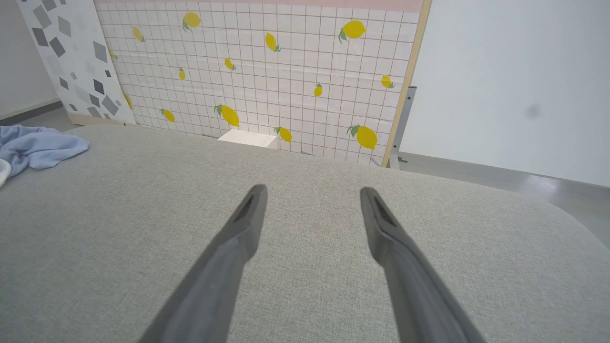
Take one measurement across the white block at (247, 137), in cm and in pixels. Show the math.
True size ≈ 23.8 cm
Endpoints: (224, 134), (276, 142)
Size in pixels = √((276 − 224)² + (142 − 134)²) = 53 px
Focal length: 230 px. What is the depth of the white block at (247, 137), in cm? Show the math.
Distance from the camera = focal length × true size / size in pixels = 230 × 23.8 / 53 = 103.3 cm
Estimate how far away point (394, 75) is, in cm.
77.9
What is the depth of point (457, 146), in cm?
101.4
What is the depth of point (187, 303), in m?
0.06
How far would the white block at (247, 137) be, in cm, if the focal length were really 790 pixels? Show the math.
Distance from the camera = focal length × true size / size in pixels = 790 × 23.8 / 53 = 354.8 cm
